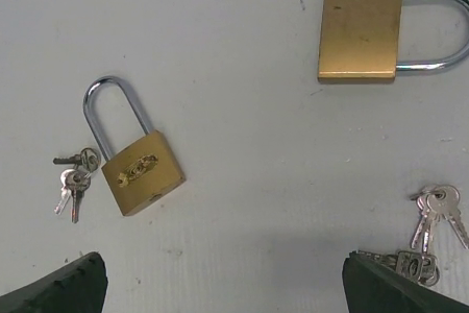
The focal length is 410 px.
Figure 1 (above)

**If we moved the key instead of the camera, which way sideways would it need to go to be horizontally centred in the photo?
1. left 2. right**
2

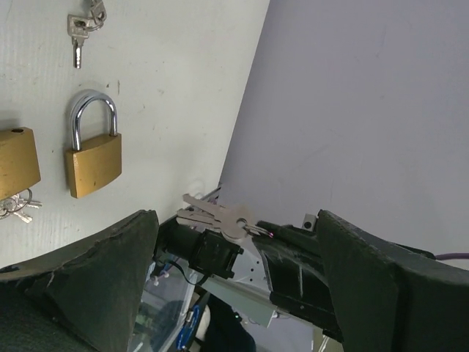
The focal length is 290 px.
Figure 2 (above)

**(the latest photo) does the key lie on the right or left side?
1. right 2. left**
2

